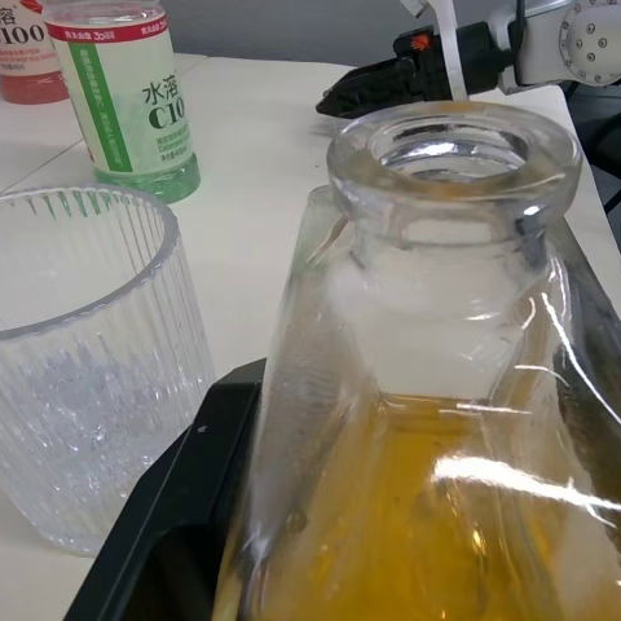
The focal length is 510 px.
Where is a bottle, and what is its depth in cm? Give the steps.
Location: (111, 45)
Endpoints: (75, 109), (180, 86)
Size in the image = √((180 - 75)² + (109 - 86)²) = 107 px
Actual size ≈ 5.8 cm
Distance from the camera = focal length · actual size / size in the image = 510 · 5.8 / 107 = 27.6 cm
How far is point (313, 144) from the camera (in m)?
0.39
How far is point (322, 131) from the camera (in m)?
0.41
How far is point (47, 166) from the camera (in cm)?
35.3
